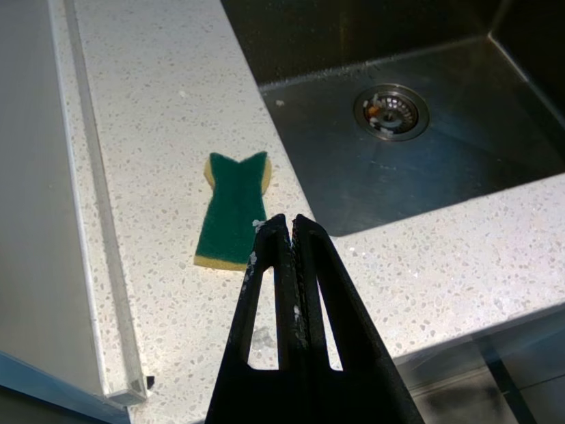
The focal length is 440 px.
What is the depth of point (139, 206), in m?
0.367
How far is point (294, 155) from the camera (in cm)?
64.7
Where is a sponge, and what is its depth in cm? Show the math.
Pixel: (238, 180)
Edge pixels: (226, 269), (238, 162)
Size in the image = √((238 - 226)² + (269 - 162)²) = 108 px
True size ≈ 8.9 cm
Depth = focal length × true size / size in the image = 440 × 8.9 / 108 = 36.3 cm
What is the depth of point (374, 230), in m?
0.354
